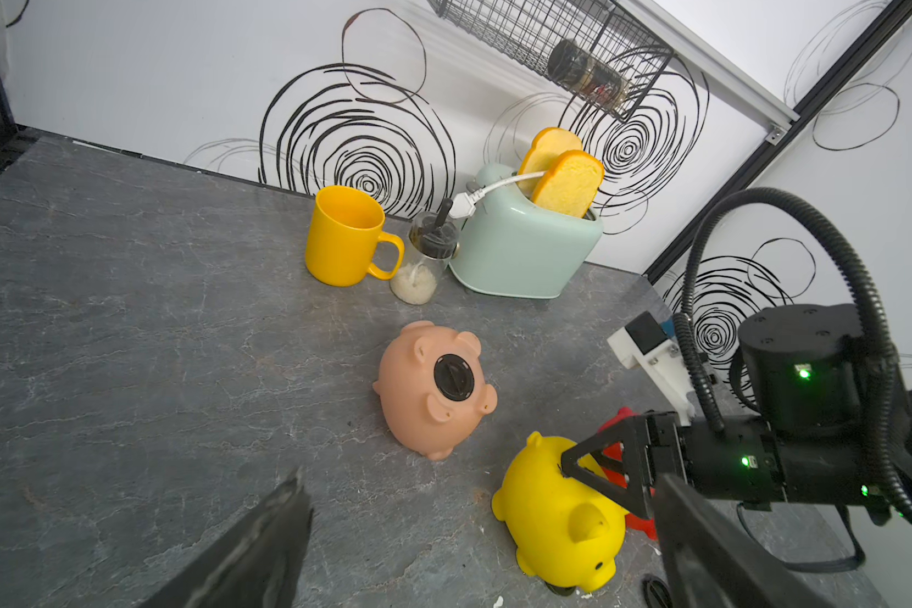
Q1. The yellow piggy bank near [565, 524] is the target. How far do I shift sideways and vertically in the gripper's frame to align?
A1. Right by 7.2 centimetres, down by 22.2 centimetres.

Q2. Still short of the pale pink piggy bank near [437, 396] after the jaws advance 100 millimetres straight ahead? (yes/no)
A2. Yes.

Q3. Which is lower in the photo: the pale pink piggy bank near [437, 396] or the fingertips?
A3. The fingertips.

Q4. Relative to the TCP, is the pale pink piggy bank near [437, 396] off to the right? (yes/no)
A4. No.

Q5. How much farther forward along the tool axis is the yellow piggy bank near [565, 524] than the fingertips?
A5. Approx. 12.9 centimetres.

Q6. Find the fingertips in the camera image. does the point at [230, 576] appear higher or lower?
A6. Lower.

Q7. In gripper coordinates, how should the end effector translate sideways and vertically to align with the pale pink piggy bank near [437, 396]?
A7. Left by 3.7 centimetres, down by 14.2 centimetres.

